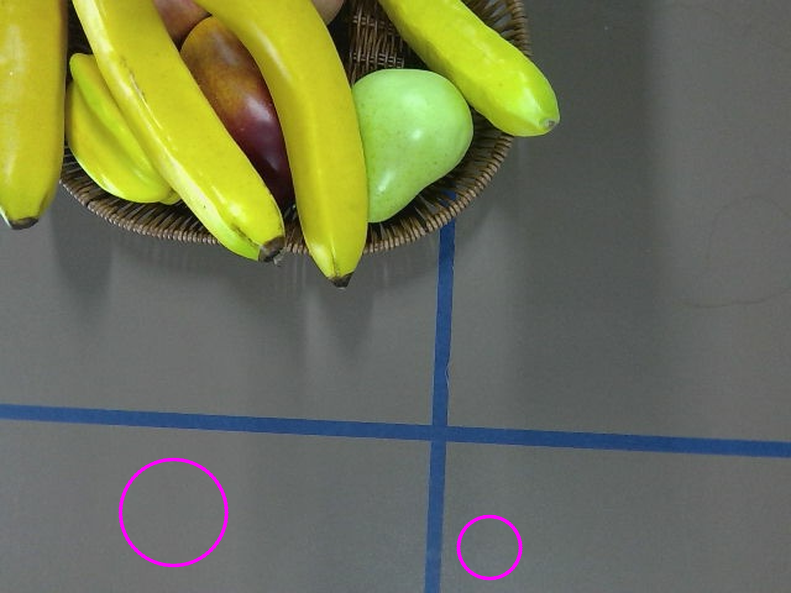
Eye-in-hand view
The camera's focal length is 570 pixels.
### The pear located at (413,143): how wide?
63 millimetres

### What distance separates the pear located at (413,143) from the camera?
311 millimetres

